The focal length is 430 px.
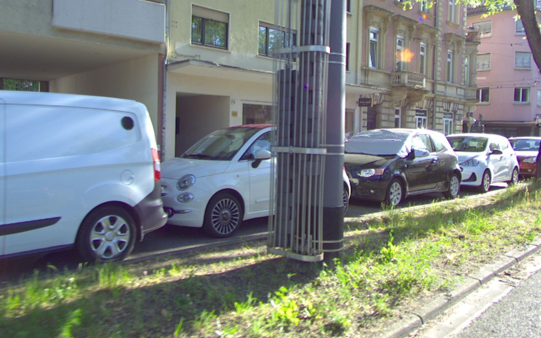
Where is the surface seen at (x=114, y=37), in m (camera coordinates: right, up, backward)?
(-4.71, 3.80, -12.23)

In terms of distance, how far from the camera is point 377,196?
27.2 feet

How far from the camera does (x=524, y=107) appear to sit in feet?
138

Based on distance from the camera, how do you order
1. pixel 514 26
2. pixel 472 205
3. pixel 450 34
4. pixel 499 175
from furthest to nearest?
pixel 514 26 → pixel 450 34 → pixel 499 175 → pixel 472 205

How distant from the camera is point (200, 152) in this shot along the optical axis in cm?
610

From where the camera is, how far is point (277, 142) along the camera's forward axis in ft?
14.0

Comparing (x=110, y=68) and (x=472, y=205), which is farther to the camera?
(x=110, y=68)

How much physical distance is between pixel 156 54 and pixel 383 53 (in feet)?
45.6

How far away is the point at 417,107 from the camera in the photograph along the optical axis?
86.0 feet

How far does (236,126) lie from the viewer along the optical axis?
21.7ft

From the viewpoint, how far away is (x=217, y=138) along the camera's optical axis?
6.27 metres

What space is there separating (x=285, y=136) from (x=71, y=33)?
9.80 metres

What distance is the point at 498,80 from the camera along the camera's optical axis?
42270 millimetres

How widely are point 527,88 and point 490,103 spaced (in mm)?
7274

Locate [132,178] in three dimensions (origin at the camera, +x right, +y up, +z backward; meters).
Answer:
(-1.43, -0.09, -4.33)

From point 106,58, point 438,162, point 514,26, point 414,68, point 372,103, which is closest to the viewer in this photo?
point 438,162

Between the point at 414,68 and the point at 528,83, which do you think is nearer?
the point at 414,68

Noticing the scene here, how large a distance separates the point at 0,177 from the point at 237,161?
9.84ft

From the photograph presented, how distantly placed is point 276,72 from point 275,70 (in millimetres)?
53

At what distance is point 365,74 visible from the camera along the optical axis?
2228 centimetres

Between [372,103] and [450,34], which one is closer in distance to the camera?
[372,103]

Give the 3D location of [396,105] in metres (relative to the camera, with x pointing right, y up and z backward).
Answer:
(6.86, 3.41, -24.53)

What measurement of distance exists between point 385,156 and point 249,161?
11.9 feet
